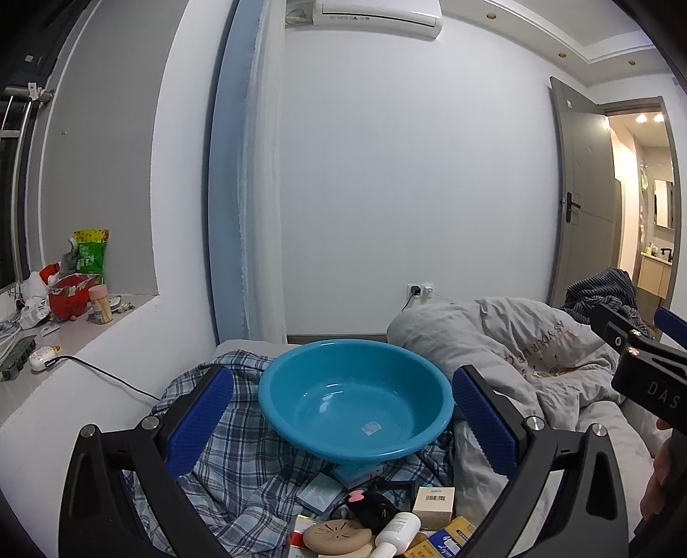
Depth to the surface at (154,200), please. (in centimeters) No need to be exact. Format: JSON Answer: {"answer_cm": 53}
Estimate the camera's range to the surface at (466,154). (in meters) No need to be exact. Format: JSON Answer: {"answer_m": 1.35}
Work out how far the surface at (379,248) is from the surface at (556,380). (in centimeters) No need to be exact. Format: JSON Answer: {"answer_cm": 120}
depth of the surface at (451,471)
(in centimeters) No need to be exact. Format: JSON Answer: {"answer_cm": 32}
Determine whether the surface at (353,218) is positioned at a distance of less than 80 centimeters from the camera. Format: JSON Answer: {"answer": false}
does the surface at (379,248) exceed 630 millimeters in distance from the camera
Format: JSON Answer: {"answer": true}
